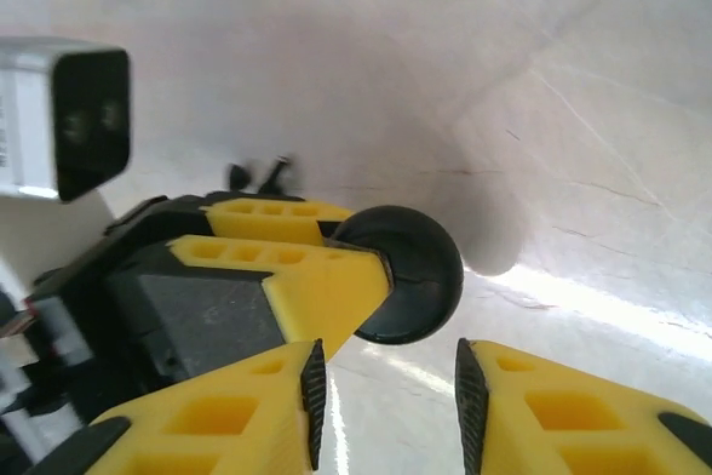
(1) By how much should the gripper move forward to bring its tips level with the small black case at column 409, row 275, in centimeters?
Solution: 5.6 centimeters
